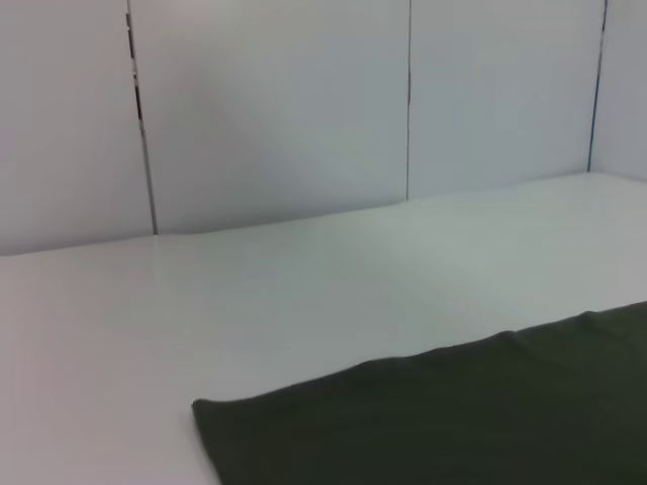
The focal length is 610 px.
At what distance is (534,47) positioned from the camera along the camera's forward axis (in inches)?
39.52

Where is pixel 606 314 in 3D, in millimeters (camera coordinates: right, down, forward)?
(262, 62, 562)

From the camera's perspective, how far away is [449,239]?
30.96 inches

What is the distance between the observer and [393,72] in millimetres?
905

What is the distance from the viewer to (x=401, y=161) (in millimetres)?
950

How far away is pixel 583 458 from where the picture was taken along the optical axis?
37.5 cm

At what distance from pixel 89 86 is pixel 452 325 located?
52.6 centimetres

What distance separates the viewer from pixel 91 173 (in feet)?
2.607

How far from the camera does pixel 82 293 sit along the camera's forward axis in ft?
2.176

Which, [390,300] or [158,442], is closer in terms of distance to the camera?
[158,442]

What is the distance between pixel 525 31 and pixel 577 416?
29.47 inches

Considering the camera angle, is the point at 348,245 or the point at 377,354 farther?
the point at 348,245

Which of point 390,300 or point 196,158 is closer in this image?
point 390,300

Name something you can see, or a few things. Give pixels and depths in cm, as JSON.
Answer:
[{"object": "shirt", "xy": [455, 414], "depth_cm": 42.3}]

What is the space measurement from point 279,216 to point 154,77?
25.6cm

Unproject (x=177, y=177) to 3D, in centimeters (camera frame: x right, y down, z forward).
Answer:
(-18.8, -9.3, 83.4)

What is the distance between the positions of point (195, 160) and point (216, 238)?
11.1 centimetres

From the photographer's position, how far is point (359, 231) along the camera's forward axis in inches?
32.91
